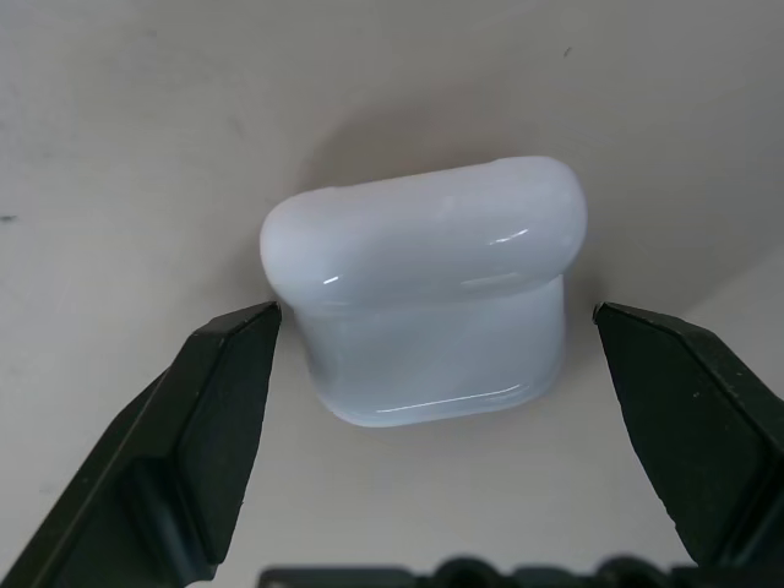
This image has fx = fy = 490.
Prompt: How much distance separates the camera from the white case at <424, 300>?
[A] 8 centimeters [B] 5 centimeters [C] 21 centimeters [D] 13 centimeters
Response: [A]

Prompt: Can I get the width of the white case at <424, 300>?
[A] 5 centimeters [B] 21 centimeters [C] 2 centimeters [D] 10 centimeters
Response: [A]

